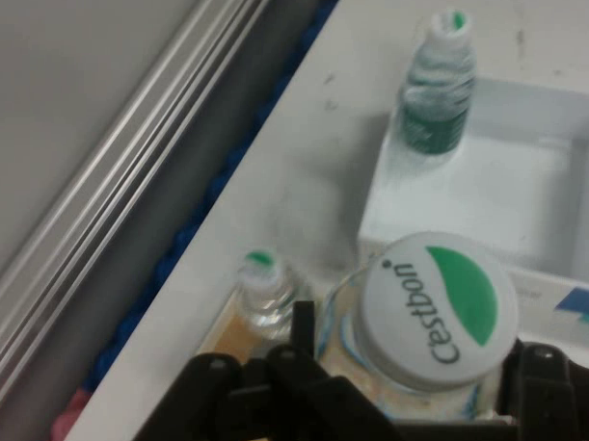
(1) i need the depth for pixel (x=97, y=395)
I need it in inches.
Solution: Approx. 21.9 inches
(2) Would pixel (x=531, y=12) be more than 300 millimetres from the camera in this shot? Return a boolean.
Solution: True
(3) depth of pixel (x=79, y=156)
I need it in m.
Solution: Approx. 0.646 metres
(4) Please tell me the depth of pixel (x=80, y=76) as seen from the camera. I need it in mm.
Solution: Approx. 601 millimetres
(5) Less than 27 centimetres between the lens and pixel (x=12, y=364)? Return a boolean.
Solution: False
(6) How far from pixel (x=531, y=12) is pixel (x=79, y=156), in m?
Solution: Approx. 0.532 metres
